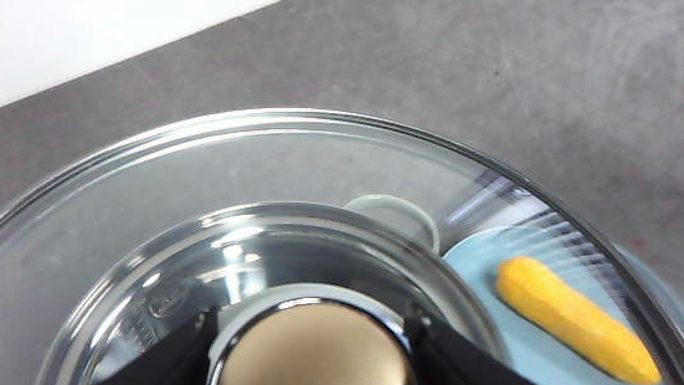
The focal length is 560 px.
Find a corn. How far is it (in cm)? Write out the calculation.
Position in the image: (576, 318)
Edge pixels: (564, 343), (594, 302)
Size in pixels = √((594 - 564)² + (343 - 302)²) = 51 px
Physical size ≈ 3.8 cm
Depth = focal length · physical size / size in pixels = 560 · 3.8 / 51 = 41.7 cm
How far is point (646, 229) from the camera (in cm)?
52.0
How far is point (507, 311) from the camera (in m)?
0.459
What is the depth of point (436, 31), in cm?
72.3
